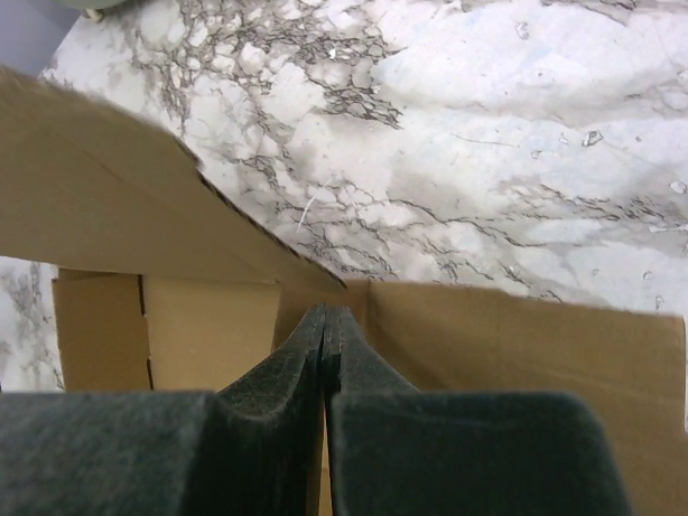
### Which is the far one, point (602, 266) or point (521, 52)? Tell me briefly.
point (521, 52)

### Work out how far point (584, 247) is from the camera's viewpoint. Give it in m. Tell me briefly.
0.19 m from the camera.

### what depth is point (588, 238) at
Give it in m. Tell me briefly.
0.19 m.

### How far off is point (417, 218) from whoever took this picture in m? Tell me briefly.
It's about 0.23 m away.

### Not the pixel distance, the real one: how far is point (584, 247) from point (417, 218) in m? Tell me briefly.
About 0.08 m, straight-line.

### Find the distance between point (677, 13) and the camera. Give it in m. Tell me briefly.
Around 0.20 m.

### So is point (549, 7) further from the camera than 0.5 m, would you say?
nope

